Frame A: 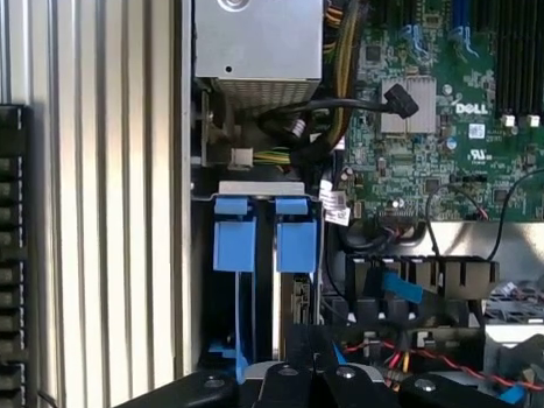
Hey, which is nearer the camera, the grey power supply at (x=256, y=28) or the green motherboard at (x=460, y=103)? The grey power supply
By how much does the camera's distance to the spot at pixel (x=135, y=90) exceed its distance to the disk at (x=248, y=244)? 0.150 m
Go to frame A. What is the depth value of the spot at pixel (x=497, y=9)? 0.373 m
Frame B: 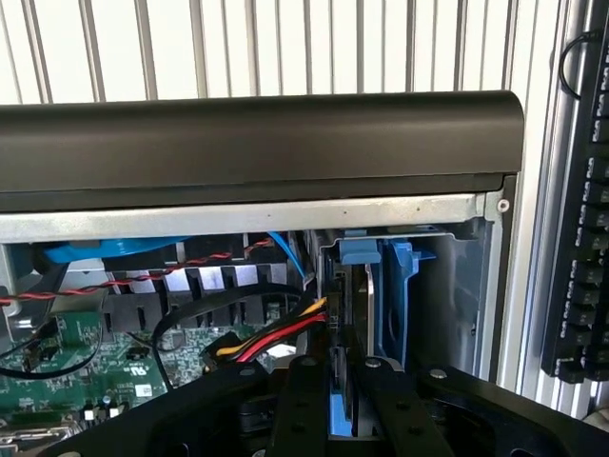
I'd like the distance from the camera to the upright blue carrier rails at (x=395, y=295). 0.208 m
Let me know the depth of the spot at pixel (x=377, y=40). 0.292 m
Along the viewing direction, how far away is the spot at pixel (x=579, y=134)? 0.308 m
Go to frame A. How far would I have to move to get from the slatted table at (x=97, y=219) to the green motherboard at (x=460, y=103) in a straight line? 0.325 m
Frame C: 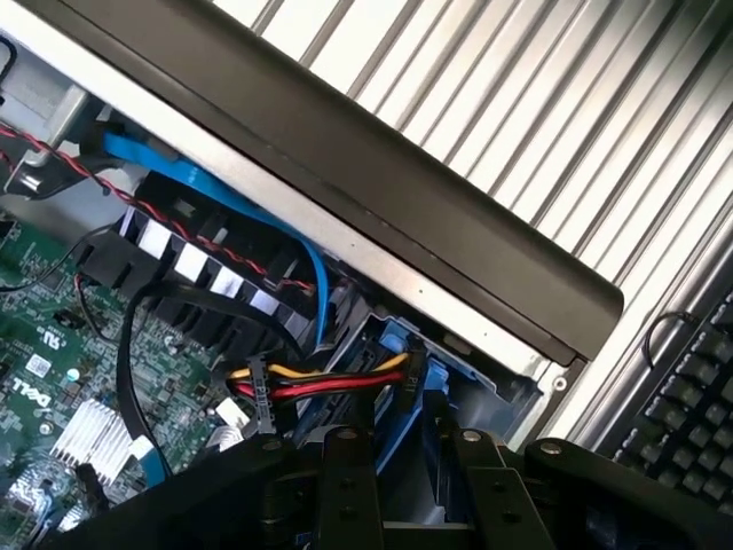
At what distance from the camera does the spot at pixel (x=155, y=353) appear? 0.305 m
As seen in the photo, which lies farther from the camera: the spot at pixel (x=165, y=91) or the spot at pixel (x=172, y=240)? The spot at pixel (x=172, y=240)
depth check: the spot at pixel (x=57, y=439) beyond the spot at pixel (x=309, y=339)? Yes
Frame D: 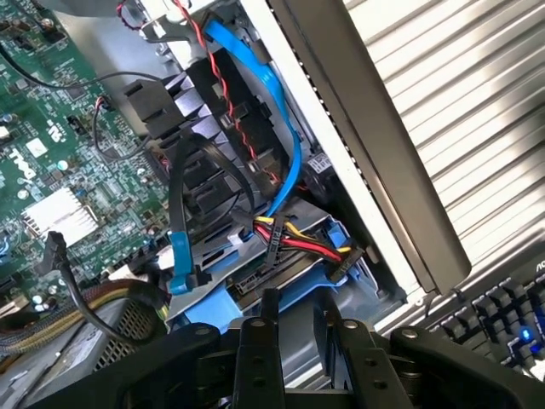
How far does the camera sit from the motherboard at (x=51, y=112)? 0.283 m
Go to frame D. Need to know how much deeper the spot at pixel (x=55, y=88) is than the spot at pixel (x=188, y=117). 0.044 m
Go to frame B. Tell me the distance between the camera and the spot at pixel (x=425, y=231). 0.164 m
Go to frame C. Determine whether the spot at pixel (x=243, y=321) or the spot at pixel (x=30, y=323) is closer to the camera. The spot at pixel (x=243, y=321)
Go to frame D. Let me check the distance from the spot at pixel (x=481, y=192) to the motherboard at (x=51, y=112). 0.457 m
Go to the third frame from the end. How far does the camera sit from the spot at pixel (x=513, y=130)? 0.138 m
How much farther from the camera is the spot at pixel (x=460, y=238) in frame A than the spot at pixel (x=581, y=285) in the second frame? 0.083 m
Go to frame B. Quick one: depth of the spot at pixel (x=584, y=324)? 0.317 m
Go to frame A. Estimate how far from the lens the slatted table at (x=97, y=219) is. 0.400 m
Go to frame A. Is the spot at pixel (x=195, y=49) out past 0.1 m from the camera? Yes
